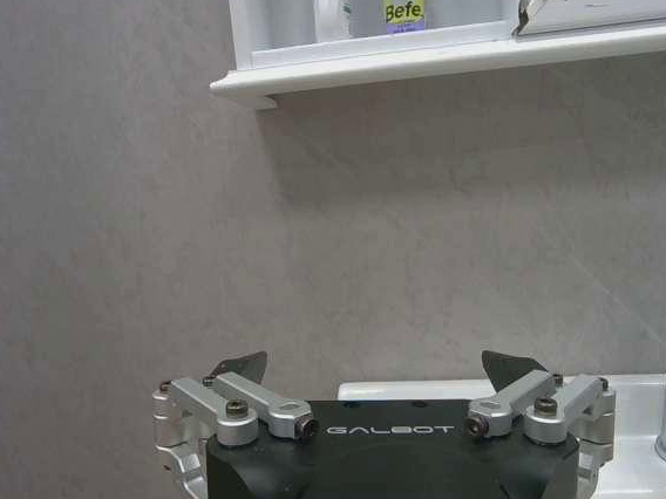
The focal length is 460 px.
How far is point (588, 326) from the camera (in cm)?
56.7
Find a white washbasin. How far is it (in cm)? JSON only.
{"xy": [645, 493], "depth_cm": 47.0}
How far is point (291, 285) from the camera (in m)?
0.609
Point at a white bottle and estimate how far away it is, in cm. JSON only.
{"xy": [332, 8], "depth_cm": 47.3}
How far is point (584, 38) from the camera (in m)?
0.407
